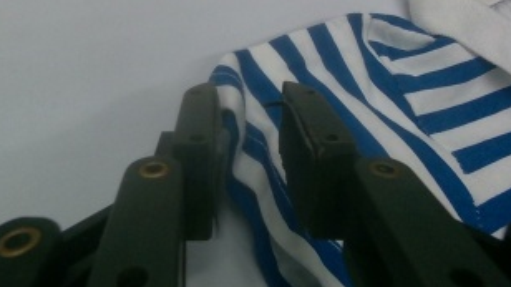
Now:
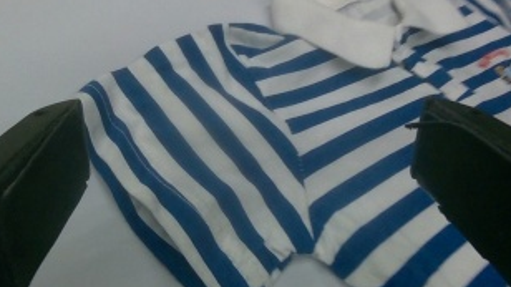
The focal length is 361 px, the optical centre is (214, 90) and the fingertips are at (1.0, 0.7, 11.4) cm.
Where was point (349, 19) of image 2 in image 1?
[508, 21]
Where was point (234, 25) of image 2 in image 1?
[376, 17]
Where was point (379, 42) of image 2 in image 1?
out of view
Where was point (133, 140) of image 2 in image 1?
[271, 158]
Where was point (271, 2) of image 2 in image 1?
out of view
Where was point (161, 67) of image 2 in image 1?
[294, 64]
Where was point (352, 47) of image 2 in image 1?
out of view
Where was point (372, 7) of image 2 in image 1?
out of view
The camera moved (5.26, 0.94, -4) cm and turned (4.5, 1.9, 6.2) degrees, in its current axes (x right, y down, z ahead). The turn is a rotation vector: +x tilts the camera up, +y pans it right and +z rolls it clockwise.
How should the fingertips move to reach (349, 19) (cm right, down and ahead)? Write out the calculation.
Match in image 1: (508, 21)
Lens distortion: small
Corrected for the turn = (508, 21) rotated by (-4.5, -1.9, -6.2) degrees = (477, 22)
Disparity in x = 477 - 349 = 128 px
Pixels from centre = 477 - 214 = 263 px
Depth = (focal length · move right - pixels from centre · move ahead) / disparity = (361 · 5.26 - 263 · (-4)) / 128 = (1898.86 - (-1052)) / 128 = 2950.86 / 128 = 23.1 cm
Right of the camera = (x - centre x) · depth / focal length = (349 - 214) · 23.1 / 361 = 8.6 cm
Down from the camera = (y - centre y) · depth / focal length = (19 - 90) · 23.1 / 361 = -4.5 cm
Offset = (right, down, depth) - fingertips = (8.6, -4.5, 23.1) - (1.0, 0.7, 11.4) = (7.6, -5.2, 11.7) cm
Between the fingers? no
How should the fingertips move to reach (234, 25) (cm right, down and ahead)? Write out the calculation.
Match in image 1: (376, 17)
Lens distortion: small
Corrected for the turn = (376, 17) rotated by (-4.5, -1.9, -6.2) degrees = (353, 31)
Disparity in x = 353 - 234 = 119 px
Pixels from centre = 353 - 214 = 139 px
Depth = (focal length · move right - pixels from centre · move ahead) / disparity = (361 · 5.26 - 139 · (-4)) / 119 = (1898.86 - (-556)) / 119 = 2454.86 / 119 = 20.6 cm
Right of the camera = (x - centre x) · depth / focal length = (234 - 214) · 20.6 / 361 = 1.1 cm
Down from the camera = (y - centre y) · depth / focal length = (25 - 90) · 20.6 / 361 = -3.7 cm
Offset = (right, down, depth) - fingertips = (1.1, -3.7, 20.6) - (1.0, 0.7, 11.4) = (0.1, -4.4, 9.2) cm
Between the fingers? no
